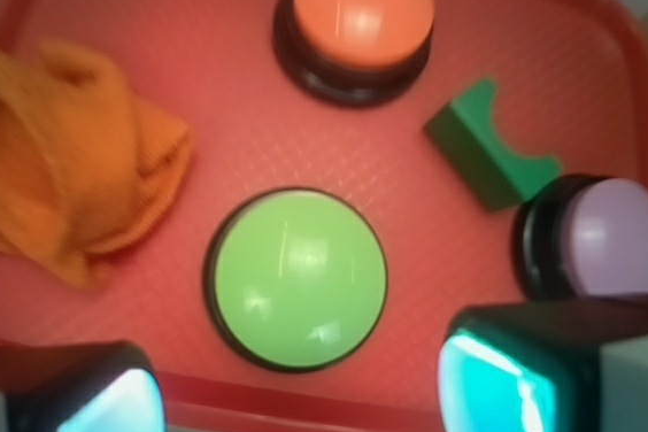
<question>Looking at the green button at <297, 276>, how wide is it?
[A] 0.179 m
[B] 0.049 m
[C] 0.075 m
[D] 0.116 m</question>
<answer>C</answer>
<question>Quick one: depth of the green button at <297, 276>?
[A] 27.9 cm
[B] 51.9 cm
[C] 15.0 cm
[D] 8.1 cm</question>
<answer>C</answer>
